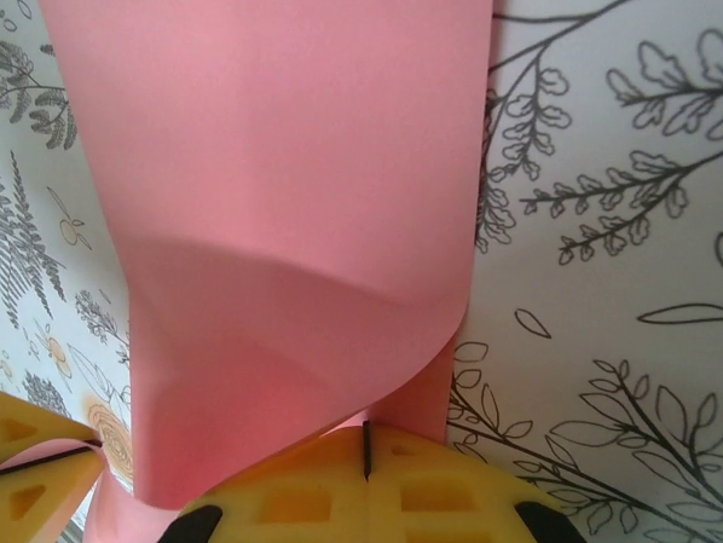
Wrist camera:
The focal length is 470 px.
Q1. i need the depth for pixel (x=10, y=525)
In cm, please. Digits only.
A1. 8.5

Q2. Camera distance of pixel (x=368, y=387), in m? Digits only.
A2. 0.087

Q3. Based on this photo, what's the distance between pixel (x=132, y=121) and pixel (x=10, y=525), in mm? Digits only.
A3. 80

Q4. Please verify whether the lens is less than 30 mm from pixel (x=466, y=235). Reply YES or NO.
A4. NO

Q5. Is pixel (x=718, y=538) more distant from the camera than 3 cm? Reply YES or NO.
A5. YES

